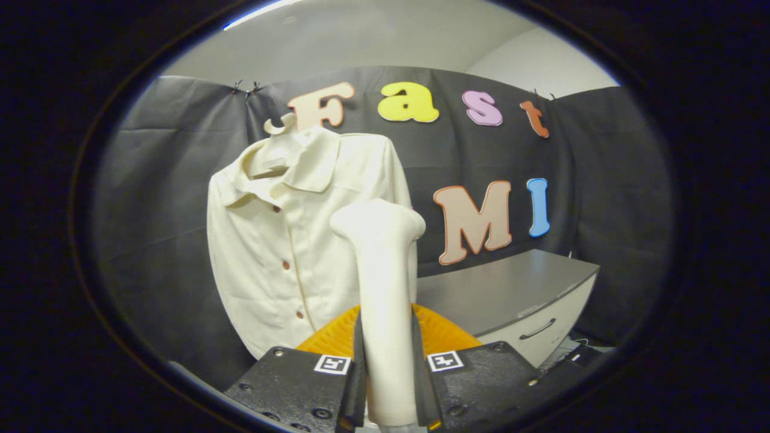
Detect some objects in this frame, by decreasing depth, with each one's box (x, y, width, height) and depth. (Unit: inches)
blue letter I: [526, 178, 24, 59]; 27.8 in
brown letter M: [434, 181, 78, 84]; 26.5 in
yellow letter a: [378, 82, 61, 41]; 24.4 in
cream button shirt: [207, 126, 204, 232]; 10.8 in

